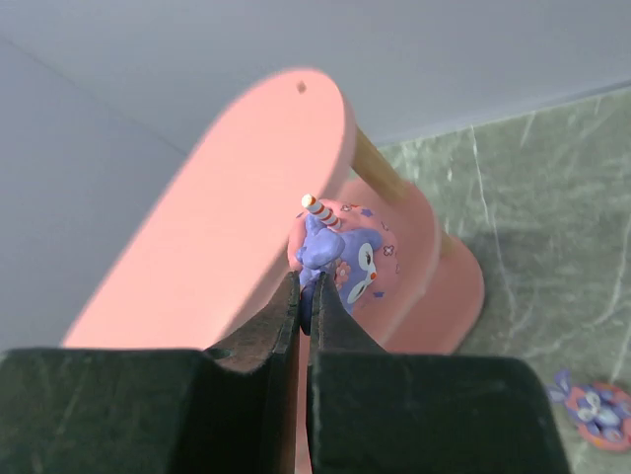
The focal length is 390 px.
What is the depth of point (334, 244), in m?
0.166
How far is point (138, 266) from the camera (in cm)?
34.1
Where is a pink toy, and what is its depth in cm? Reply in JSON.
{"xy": [598, 407], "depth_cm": 37.4}
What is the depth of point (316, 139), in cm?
27.2
